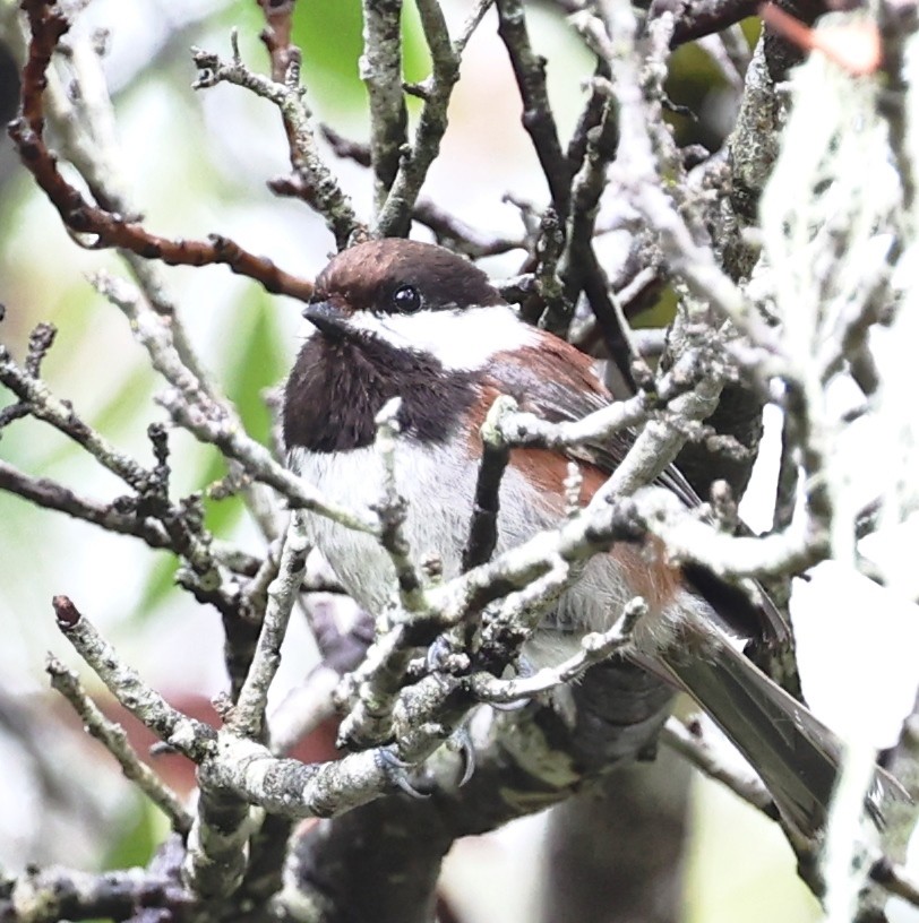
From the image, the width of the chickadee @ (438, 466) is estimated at 4.4 centimeters.
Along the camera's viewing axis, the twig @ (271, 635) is 25.9 centimeters out.
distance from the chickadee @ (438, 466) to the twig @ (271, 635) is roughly 3.5 centimeters
